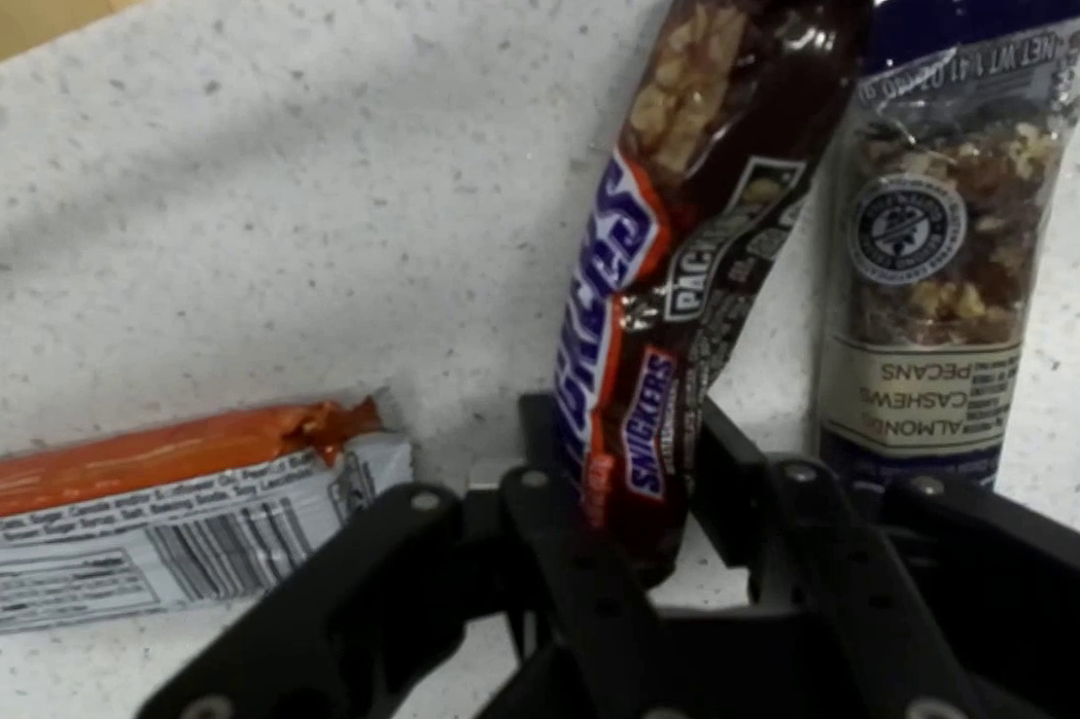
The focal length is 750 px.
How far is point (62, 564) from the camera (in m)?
0.16
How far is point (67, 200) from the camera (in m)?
0.15
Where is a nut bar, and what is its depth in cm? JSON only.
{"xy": [737, 106], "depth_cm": 10.6}
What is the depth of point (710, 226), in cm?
11.6
